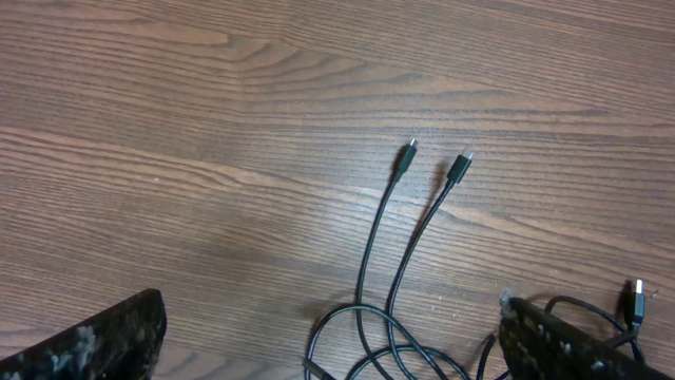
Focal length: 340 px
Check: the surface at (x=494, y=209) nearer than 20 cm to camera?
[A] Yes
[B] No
B
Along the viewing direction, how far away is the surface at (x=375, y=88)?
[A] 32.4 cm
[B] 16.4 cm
A
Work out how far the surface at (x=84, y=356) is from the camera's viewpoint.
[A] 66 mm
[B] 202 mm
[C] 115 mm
A
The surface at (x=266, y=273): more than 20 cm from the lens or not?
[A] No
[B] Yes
B
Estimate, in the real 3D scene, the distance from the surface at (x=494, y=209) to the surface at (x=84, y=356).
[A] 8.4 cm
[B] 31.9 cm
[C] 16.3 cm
B
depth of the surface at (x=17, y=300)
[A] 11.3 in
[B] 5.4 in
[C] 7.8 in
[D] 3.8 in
A
